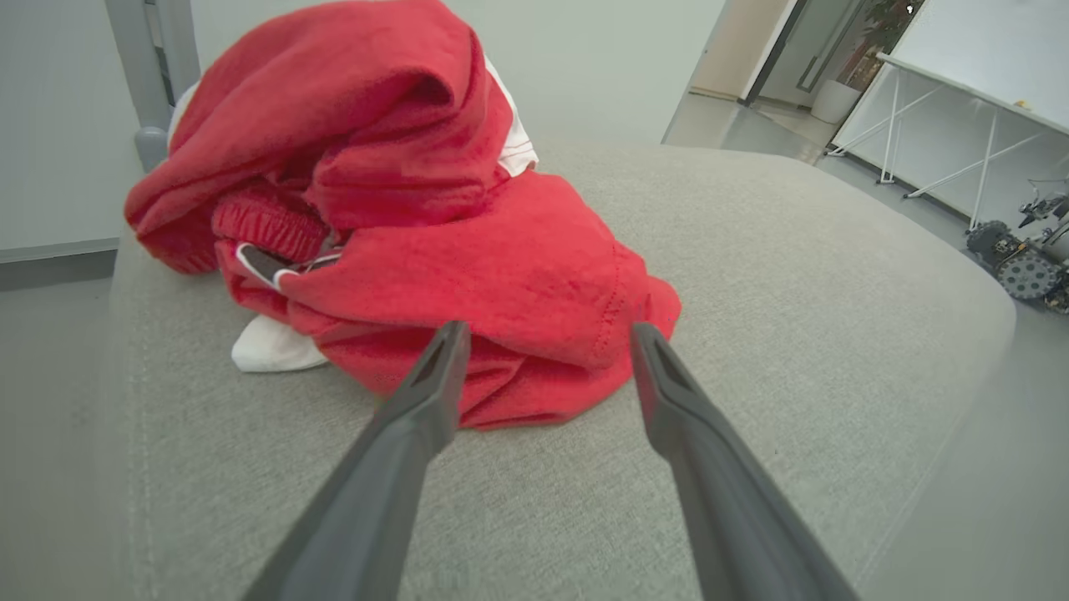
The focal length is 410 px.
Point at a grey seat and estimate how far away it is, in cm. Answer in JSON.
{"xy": [844, 332], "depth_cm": 33.6}
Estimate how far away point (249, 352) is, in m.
0.182
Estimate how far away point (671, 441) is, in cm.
8.1
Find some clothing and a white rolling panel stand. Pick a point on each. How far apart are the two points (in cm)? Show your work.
Clothing: pixel (347, 123), depth ~ 13.9 cm
White rolling panel stand: pixel (904, 68), depth ~ 280.4 cm
Offset in the image plane ~ 317.8 cm
Depth offset = 280.4 - 13.9 = 266.5 cm
Distance = sqrt(offset in the image plane**2 + depth offset**2) = sqrt(317.8**2 + 266.5**2) = 414.8 cm
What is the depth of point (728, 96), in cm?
369.6
